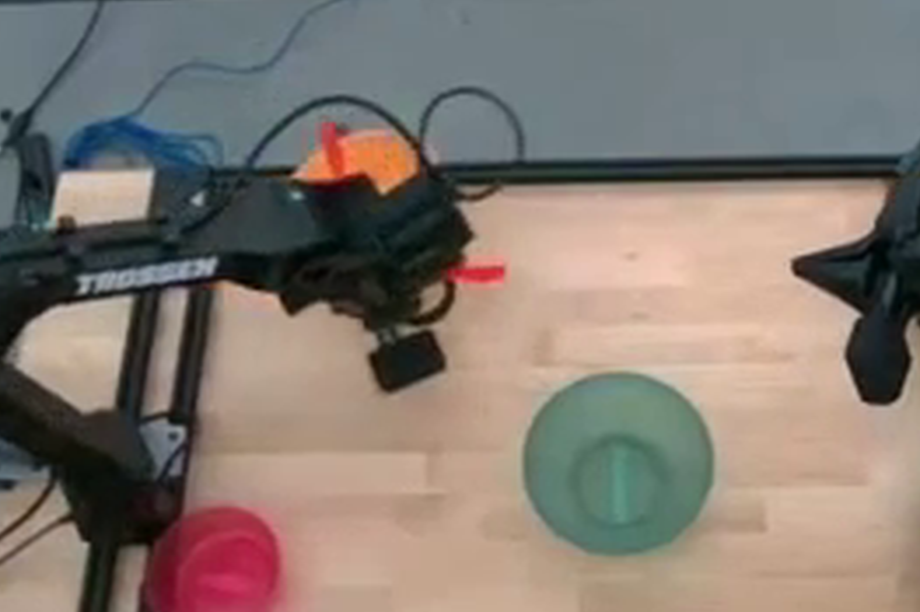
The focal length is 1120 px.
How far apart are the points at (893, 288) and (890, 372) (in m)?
0.064
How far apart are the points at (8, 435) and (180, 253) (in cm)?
20.7
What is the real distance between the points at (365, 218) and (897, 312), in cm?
39.3
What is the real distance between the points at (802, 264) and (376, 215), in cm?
31.9
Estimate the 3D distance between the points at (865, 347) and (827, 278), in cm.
9.5
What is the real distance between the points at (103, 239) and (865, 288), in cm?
50.3
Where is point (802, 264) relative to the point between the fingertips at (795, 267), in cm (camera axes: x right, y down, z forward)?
0.3, -0.2, -1.0
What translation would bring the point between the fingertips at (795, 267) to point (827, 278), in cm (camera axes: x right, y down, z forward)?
1.8, 0.9, -2.6
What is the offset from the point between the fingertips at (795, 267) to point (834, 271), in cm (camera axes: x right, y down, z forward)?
2.2, 0.4, -3.3
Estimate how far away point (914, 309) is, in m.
0.759
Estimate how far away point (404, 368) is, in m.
0.947
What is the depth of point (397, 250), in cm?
84.1
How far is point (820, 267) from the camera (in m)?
0.801
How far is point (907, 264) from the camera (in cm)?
69.8
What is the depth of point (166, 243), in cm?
73.4
